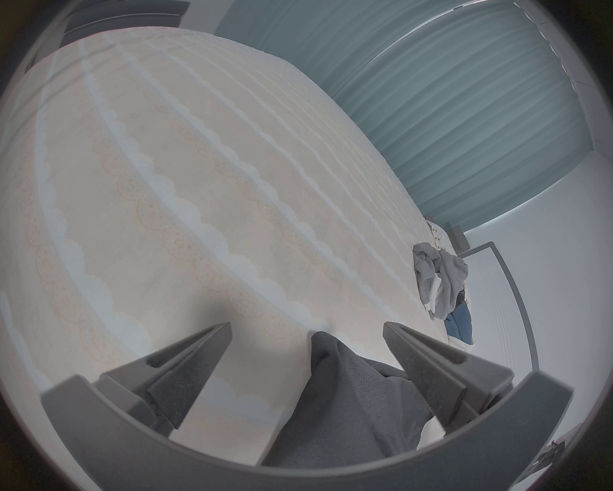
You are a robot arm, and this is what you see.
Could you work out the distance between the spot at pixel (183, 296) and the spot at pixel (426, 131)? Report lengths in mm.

1571

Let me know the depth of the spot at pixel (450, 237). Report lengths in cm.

121.7

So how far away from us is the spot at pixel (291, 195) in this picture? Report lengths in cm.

17.9

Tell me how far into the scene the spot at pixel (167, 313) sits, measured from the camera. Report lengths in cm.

7.3

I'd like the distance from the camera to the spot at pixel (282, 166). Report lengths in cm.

19.0

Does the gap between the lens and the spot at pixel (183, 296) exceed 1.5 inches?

yep

